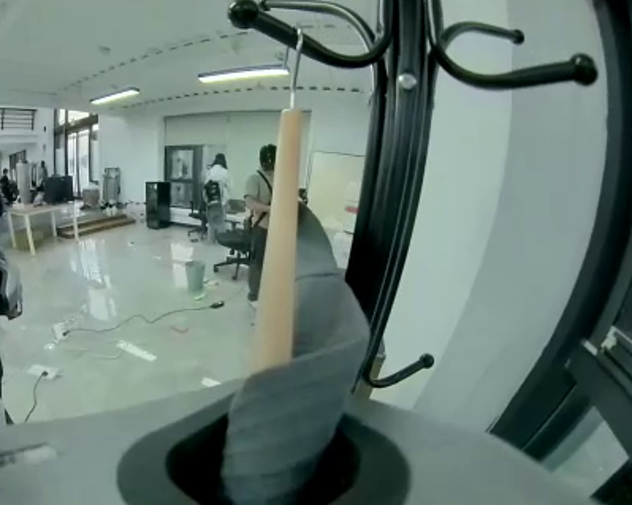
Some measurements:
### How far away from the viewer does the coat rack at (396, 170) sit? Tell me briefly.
18.3 cm, roughly.

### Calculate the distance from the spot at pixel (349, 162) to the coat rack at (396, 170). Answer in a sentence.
My estimate is 386.1 cm.

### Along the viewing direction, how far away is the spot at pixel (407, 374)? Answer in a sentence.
That's 29.5 cm.

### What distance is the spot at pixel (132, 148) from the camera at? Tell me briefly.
396.8 cm from the camera.

